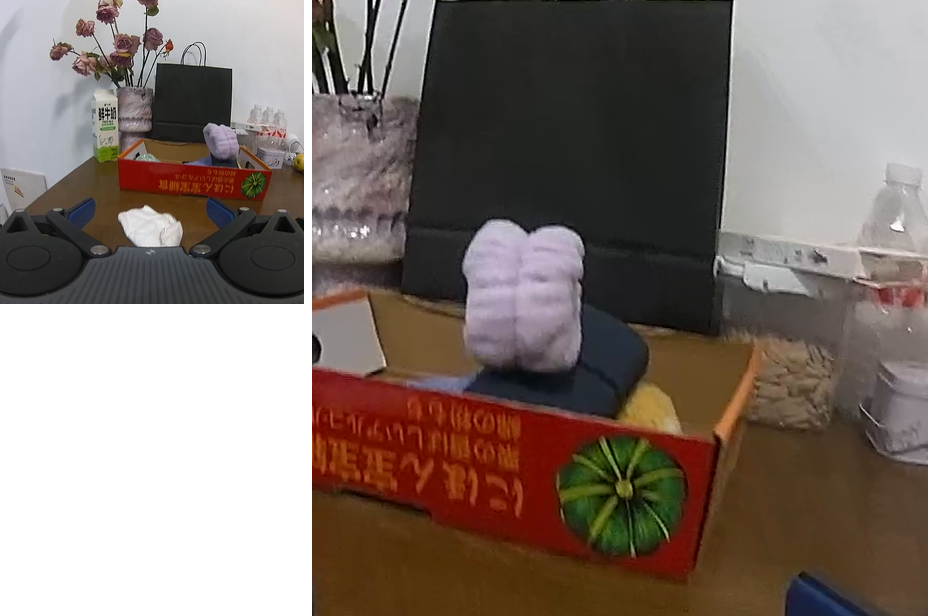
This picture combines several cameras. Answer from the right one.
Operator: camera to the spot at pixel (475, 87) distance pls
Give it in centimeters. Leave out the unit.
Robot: 56.7
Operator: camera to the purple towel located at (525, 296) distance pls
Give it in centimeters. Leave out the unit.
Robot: 33.4
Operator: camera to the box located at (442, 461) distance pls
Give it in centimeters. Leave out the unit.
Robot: 33.3
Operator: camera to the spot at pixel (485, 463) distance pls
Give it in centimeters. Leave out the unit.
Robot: 32.7
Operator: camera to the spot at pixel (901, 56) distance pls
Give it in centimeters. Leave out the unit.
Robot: 60.4
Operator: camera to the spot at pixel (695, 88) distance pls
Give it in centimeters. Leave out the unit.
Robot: 52.1
